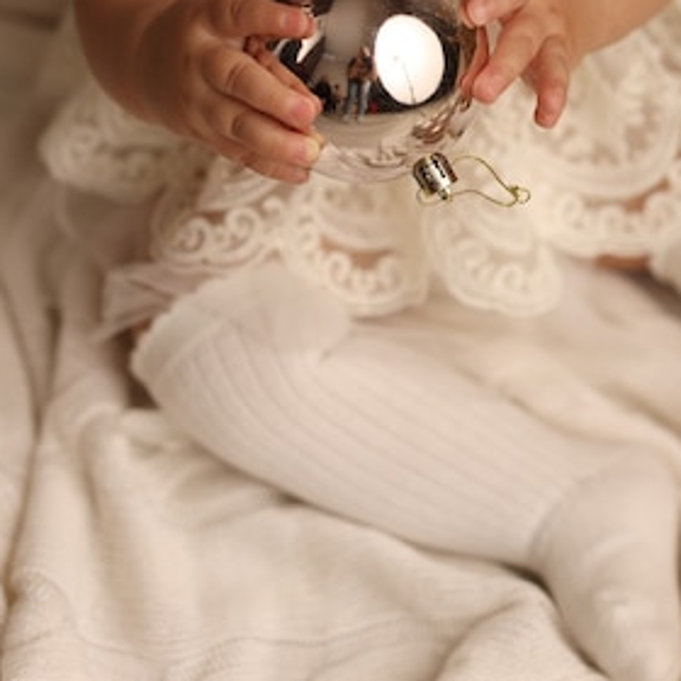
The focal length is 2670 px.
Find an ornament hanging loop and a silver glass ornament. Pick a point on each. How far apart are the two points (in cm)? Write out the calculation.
Ornament hanging loop: pixel (448, 178), depth ≈ 87.7 cm
Silver glass ornament: pixel (383, 59), depth ≈ 83.3 cm
Offset across the image ≈ 4.1 cm
Depth offset = 87.7 - 83.3 = 4.4 cm
Distance = sqrt(offset across the image^2 + depth offset^2) = sqrt(4.1^2 + 4.4^2) = 6.0 cm
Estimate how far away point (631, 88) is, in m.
1.051
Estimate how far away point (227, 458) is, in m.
1.017
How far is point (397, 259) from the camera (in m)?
1.035
